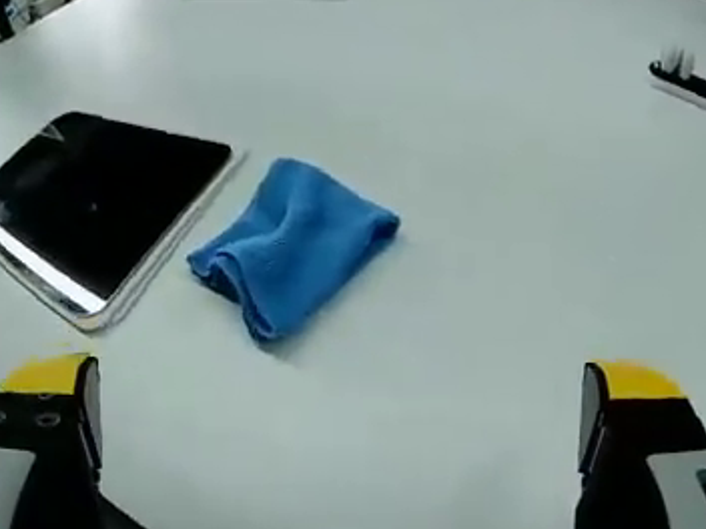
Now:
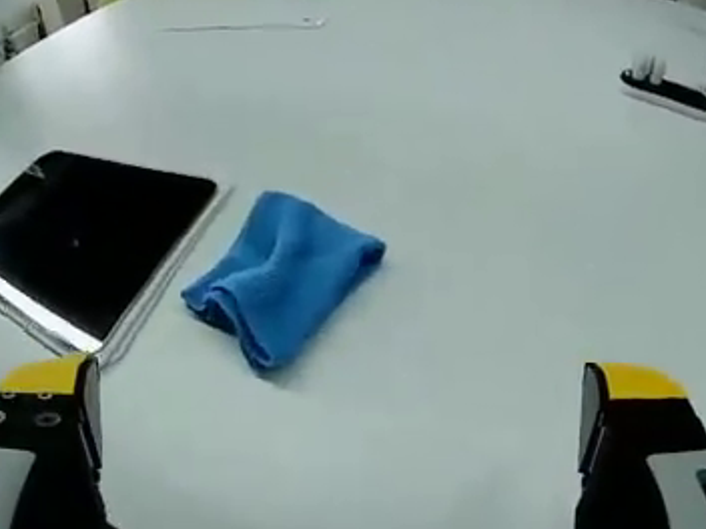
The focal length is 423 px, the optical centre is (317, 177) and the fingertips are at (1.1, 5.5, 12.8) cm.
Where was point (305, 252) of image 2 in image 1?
[317, 223]
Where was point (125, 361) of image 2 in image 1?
[127, 321]
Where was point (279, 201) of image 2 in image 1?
[293, 168]
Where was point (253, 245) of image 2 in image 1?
[265, 211]
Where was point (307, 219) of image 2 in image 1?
[320, 188]
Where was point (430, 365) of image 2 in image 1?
[437, 348]
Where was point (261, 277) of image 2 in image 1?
[269, 245]
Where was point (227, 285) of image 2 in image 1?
[233, 251]
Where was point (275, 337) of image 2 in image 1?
[278, 308]
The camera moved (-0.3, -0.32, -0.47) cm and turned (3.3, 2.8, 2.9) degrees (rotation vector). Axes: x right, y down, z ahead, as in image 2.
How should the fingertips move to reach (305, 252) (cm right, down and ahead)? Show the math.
Match in image 1: (317, 223)
Lens distortion: small
Corrected for the turn = (317, 223) rotated by (-3.3, -2.8, -2.9) degrees = (299, 248)
Parallax in x = 299 - 305 = -6 px, too small to triangulate
Depth by eye ≈ 22.6 cm
Right of the camera = (x - centre x) * depth / focal length = (305 - 317) * 22.6 / 423 = -0.6 cm
Down from the camera = (y - centre y) * depth / focal length = (252 - 177) * 22.6 / 423 = 4.0 cm
From the fingertips = (right, down, depth) - fingertips = (-0.6, 4.0, 22.6) - (1.1, 5.5, 12.8) = (-1.7, -1.5, 9.8) cm
Between the fingers? no
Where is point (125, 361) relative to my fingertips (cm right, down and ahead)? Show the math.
Match in image 1: (127, 321)
Lens distortion: too large to triangulate
Depth by eye ≈ 19.2 cm
Right of the camera ≈ -10.2 cm
Down from the camera ≈ 9.8 cm
From the fingertips = (right, down, depth) - fingertips = (-10.2, 9.8, 19.2) - (1.1, 5.5, 12.8) = (-11.3, 4.3, 6.4) cm
Between the fingers? no
